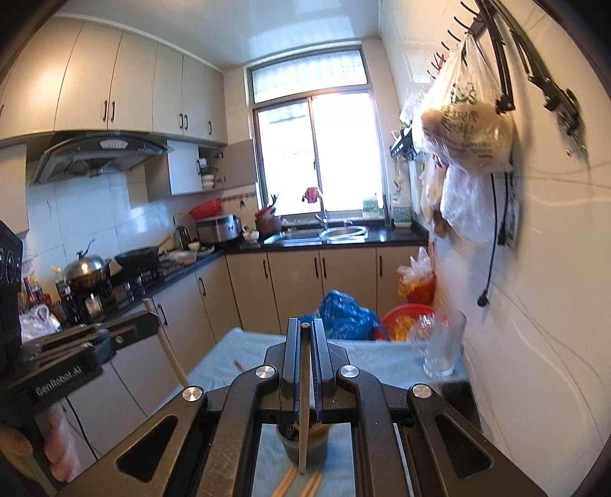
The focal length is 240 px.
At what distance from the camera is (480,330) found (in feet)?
1.875

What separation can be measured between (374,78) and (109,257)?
98.84 inches

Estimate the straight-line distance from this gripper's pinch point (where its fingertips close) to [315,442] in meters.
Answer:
0.261

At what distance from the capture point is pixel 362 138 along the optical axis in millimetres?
1802

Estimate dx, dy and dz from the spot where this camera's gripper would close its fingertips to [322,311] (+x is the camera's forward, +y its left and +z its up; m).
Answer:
(0.952, -0.100, -0.184)

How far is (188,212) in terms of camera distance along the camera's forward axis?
2.014m

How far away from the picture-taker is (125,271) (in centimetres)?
124.9

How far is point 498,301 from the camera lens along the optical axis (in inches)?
18.72

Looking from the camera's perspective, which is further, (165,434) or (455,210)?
(455,210)

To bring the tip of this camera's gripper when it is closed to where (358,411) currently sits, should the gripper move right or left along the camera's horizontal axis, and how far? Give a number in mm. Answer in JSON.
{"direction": "right", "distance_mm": 17}

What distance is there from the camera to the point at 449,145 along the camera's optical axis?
0.396m

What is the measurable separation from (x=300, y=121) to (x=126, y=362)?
2264 mm

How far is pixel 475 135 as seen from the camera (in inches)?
13.15

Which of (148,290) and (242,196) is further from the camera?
(242,196)

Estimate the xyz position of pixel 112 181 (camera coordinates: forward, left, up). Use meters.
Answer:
(1.184, 1.348, 0.592)

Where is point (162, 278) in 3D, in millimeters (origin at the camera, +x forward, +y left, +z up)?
(1204, 815, -86)

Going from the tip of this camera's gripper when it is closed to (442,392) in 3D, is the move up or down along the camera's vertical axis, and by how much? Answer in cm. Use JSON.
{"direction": "down", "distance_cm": 24.5}

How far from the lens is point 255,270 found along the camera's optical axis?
1.705 m

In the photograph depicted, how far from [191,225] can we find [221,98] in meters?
1.308

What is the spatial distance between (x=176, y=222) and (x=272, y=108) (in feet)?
4.669

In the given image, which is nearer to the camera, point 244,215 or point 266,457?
point 266,457

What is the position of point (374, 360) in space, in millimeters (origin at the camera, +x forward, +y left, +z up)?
(548, -189, -248)

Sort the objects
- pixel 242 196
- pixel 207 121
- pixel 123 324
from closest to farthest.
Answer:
pixel 123 324 < pixel 207 121 < pixel 242 196

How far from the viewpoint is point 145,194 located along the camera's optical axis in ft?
4.968

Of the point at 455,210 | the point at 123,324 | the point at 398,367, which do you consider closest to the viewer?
the point at 123,324

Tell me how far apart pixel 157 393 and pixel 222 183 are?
189.5cm
